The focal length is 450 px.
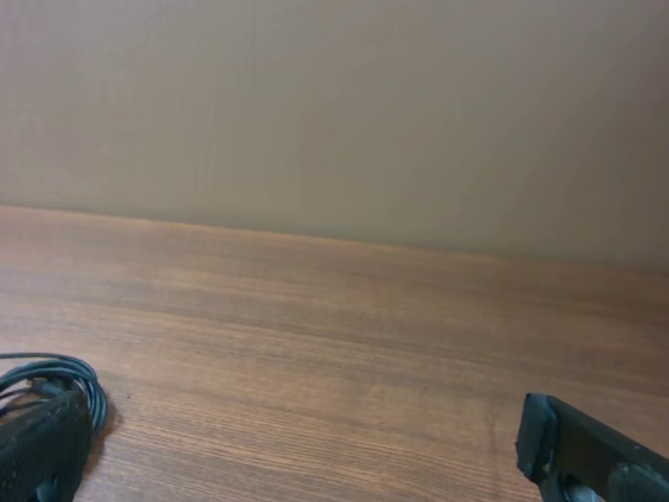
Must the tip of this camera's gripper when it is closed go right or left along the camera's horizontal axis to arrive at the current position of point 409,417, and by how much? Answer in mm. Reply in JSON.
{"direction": "right", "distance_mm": 61}

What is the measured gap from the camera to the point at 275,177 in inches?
24.78

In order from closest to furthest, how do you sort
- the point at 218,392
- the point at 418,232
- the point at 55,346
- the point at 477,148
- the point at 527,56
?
1. the point at 218,392
2. the point at 55,346
3. the point at 527,56
4. the point at 477,148
5. the point at 418,232

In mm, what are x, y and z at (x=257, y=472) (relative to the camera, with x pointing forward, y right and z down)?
(295, -51, 146)

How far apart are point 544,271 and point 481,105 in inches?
8.77

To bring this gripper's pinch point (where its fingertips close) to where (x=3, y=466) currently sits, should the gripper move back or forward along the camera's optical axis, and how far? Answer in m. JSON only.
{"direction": "back", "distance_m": 0.029}

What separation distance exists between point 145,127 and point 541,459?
0.653 m

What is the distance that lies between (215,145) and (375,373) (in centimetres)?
39.6

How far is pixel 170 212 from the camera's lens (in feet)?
2.219

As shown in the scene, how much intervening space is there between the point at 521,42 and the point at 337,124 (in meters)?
0.231

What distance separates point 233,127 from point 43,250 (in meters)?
0.296

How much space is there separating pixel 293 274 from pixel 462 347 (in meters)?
0.213

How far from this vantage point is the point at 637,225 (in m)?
0.589

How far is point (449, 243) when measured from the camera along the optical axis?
63.6 centimetres

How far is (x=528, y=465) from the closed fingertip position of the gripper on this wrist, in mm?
47

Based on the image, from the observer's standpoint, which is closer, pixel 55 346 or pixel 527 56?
pixel 55 346

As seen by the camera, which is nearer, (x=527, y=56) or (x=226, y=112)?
(x=527, y=56)

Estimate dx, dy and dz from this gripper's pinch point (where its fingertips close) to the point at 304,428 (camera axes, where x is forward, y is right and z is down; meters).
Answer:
(0.236, -0.017, 0.096)

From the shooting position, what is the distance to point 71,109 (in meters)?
0.628

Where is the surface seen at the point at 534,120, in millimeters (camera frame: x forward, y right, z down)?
(554, 240, -157)

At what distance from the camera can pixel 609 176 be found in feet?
1.869

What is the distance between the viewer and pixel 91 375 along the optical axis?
1.107ft

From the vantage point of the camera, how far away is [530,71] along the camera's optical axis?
1.748 feet

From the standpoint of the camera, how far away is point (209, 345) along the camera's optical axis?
41.2cm

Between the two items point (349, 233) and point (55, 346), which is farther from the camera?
point (349, 233)

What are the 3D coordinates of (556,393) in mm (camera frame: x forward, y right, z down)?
(382, 183, 118)

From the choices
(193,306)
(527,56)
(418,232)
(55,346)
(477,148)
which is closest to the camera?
(55,346)
